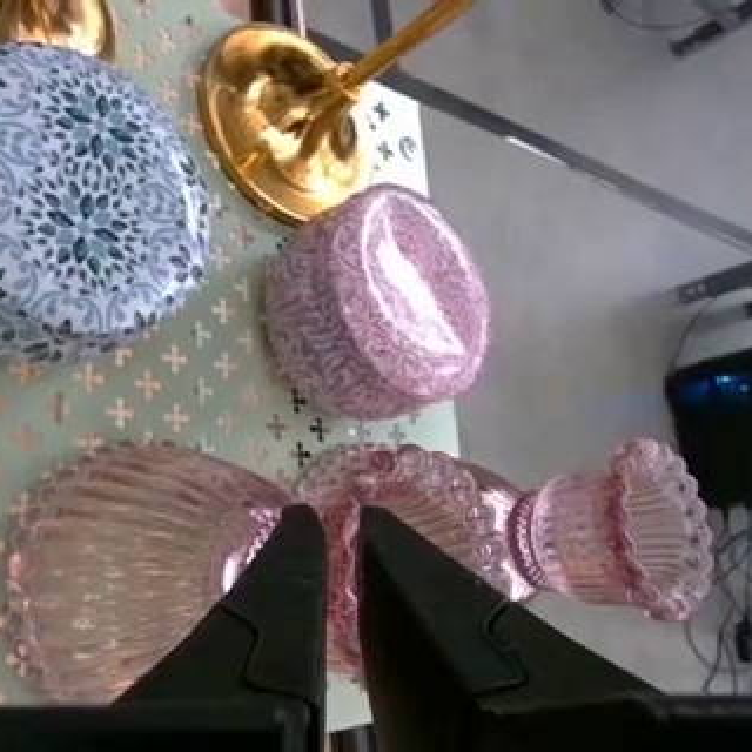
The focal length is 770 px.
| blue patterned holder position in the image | (52, 200) |
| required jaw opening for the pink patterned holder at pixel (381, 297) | 6.4 cm |
